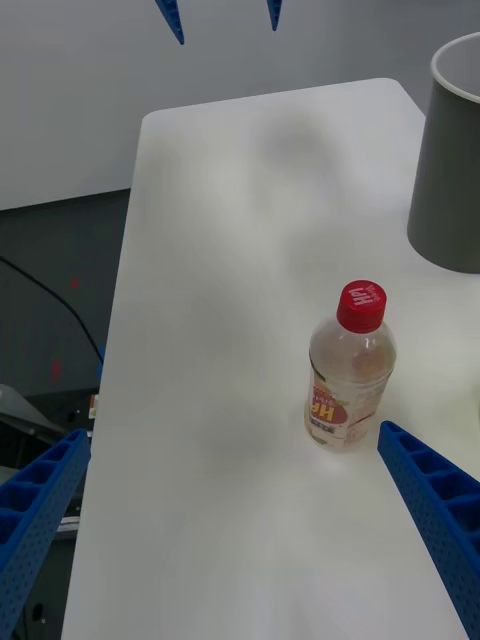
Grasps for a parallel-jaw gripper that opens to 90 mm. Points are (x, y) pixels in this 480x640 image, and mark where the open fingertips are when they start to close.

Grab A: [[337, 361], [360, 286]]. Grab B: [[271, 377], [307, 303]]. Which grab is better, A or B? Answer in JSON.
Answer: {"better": "A", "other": "misses"}

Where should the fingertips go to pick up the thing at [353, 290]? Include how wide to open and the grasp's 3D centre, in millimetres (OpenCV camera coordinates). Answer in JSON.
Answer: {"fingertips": [[312, 298], [410, 321]], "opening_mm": 72, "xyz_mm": [93, -10, 295]}

